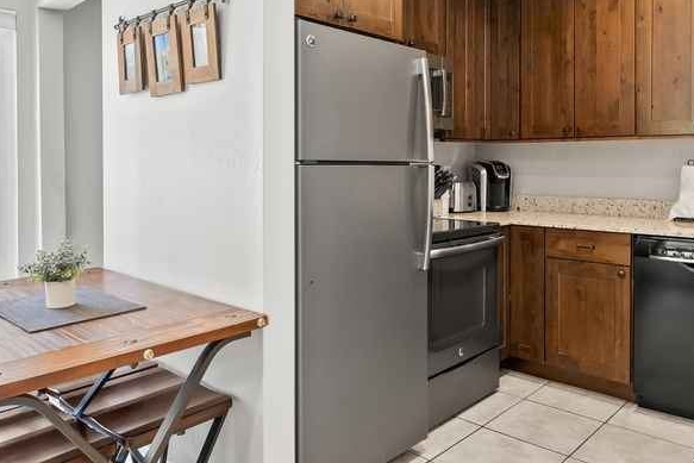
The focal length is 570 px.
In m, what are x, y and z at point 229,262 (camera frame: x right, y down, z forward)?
(-0.41, 0.10, 2.09)

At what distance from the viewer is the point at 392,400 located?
250 centimetres

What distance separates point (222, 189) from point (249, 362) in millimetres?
607

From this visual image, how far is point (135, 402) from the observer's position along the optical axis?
2.06 m

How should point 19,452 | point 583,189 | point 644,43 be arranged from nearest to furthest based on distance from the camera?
point 19,452
point 644,43
point 583,189

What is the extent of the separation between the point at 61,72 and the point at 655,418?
152 inches

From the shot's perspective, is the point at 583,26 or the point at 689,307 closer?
the point at 689,307

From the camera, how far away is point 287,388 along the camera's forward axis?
6.76 ft

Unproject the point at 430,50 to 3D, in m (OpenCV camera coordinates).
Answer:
(0.50, -1.09, 3.32)

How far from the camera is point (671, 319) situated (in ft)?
9.43

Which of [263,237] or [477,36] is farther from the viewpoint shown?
[477,36]

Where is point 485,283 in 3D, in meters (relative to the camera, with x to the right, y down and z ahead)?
(0.76, 0.28, 3.17)

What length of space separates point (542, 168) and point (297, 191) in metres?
2.52

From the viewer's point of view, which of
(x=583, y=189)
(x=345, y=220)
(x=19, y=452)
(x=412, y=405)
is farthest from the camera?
(x=583, y=189)

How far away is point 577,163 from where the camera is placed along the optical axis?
12.5 feet

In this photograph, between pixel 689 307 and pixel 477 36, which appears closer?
pixel 689 307

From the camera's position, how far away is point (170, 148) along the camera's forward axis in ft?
7.67

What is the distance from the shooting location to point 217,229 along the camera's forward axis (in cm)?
213

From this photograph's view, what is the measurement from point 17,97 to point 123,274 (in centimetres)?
154

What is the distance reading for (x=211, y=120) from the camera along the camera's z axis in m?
2.11

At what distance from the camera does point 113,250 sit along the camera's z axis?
2.77 m

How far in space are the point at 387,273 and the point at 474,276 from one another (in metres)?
0.86

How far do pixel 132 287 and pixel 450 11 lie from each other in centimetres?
244
